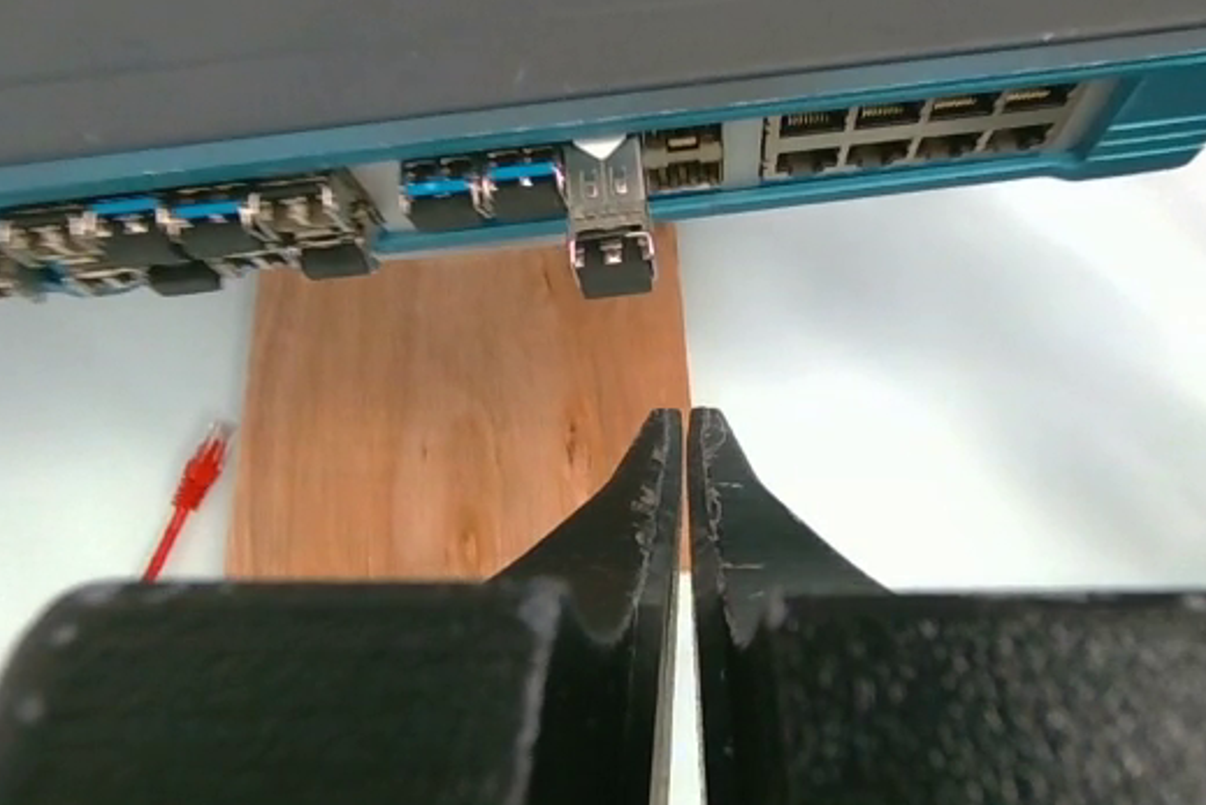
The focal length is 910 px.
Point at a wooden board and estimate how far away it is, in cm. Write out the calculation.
Position in the image: (441, 402)
Edges: (239, 440), (686, 389)
Apparent span = sqrt((686 - 239)**2 + (440 - 389)**2) = 450 px
True span ~ 21.9 cm
Depth = focal length * true span / apparent span = 910 * 21.9 / 450 = 44.3 cm
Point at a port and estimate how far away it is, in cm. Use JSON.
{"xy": [1049, 96], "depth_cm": 16.9}
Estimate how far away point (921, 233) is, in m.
0.493
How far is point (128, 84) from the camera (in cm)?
15.5
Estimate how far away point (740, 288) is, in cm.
48.1
